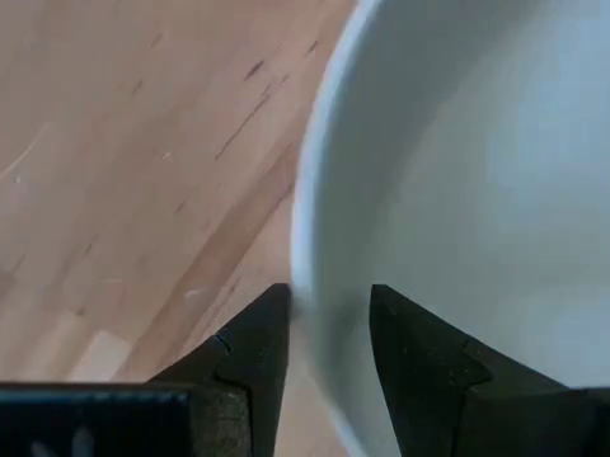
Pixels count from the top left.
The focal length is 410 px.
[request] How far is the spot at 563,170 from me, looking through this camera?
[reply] 13 centimeters
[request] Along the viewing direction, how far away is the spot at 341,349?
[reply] 12 centimeters
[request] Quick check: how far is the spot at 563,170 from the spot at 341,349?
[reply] 9 centimeters
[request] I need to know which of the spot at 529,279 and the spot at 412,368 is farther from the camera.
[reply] The spot at 529,279
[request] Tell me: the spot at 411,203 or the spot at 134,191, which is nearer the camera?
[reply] The spot at 134,191
